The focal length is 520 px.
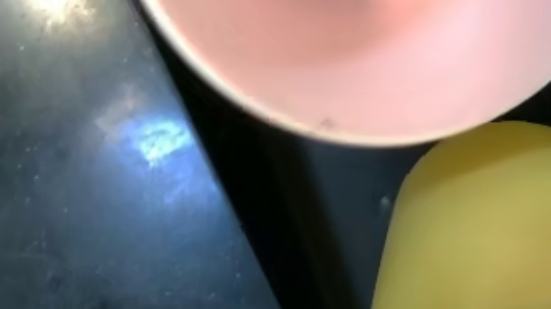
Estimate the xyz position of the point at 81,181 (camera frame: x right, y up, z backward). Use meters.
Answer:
(-0.064, -0.009, -0.183)

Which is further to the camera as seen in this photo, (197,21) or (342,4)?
(342,4)

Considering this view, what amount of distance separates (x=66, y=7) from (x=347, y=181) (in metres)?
0.102

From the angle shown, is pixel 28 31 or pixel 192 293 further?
pixel 192 293

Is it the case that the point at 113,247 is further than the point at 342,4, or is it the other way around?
the point at 113,247

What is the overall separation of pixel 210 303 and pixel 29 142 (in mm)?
85

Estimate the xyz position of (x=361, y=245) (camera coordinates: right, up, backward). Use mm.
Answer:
(33, -34, -193)

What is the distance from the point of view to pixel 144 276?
197mm

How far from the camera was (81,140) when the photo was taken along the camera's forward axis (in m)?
0.178

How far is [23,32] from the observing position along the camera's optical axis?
0.165 metres

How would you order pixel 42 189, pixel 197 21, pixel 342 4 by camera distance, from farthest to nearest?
pixel 42 189, pixel 342 4, pixel 197 21

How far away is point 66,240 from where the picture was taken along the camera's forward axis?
191mm

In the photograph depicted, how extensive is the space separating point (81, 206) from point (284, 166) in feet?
0.233

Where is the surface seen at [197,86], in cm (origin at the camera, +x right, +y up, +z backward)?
(-2.4, 2.1, -17.1)

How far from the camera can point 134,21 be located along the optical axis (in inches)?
6.50

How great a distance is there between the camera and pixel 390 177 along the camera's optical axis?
184mm

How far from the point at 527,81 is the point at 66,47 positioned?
13.4 centimetres

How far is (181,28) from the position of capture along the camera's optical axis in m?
0.086

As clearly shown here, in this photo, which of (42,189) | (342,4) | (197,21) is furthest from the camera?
(42,189)

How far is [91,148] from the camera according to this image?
0.179 m

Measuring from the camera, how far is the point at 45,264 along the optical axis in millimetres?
195

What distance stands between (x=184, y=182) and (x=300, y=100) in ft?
0.329

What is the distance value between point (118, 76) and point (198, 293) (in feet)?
0.279
